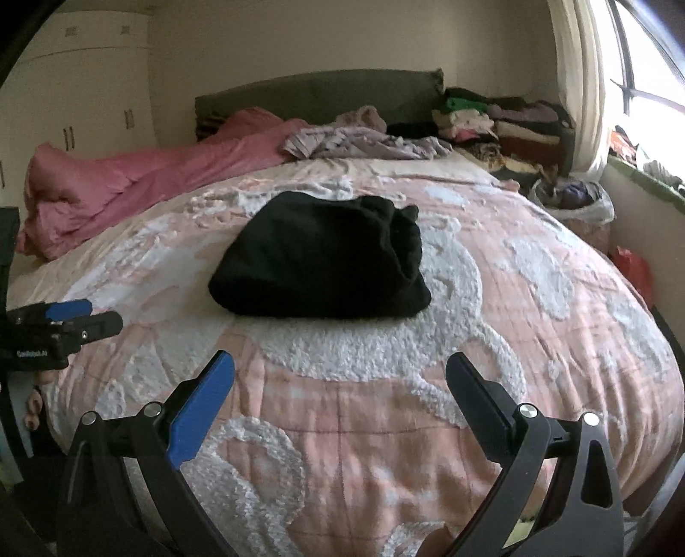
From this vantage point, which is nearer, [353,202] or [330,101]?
[353,202]

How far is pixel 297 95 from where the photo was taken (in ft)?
5.503

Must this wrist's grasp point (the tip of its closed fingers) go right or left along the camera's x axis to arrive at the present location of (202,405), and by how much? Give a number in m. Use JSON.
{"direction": "left", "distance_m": 0.051}

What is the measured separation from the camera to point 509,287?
243mm

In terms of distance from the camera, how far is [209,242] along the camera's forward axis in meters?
0.391

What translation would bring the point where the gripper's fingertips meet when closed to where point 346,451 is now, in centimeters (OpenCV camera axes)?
(0.3, 7.2, 1.3)

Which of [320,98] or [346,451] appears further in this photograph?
[320,98]

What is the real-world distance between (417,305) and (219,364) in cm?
16.6

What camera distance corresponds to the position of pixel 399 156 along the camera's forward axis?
92.0cm

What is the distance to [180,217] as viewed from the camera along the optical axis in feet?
1.769

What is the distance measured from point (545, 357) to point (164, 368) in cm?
33.8

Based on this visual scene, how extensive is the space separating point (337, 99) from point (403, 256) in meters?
2.004

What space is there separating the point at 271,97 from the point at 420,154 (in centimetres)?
151.9

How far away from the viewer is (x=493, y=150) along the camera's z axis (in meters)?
1.267

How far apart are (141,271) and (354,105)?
1.926 m

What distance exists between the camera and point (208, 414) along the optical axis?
3.17 inches

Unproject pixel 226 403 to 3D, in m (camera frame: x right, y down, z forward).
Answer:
(-0.085, 0.091, 0.169)

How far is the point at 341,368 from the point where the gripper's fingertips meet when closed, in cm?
6.8

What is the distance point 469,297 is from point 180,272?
36.1 centimetres

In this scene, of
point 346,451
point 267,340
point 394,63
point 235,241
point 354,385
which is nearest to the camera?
point 346,451

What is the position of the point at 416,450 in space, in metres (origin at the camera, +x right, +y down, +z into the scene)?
(0.049, 0.107, 0.137)

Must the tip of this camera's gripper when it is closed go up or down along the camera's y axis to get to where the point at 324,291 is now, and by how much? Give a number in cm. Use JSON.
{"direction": "up", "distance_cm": 2.9}

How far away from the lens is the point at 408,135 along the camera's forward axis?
164.3cm

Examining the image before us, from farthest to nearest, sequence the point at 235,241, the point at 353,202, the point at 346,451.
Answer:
the point at 353,202
the point at 235,241
the point at 346,451

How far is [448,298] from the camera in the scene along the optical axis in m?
0.237

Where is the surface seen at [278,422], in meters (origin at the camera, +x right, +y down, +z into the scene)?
(-0.042, 0.097, 0.159)

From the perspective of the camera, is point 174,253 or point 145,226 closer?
point 174,253
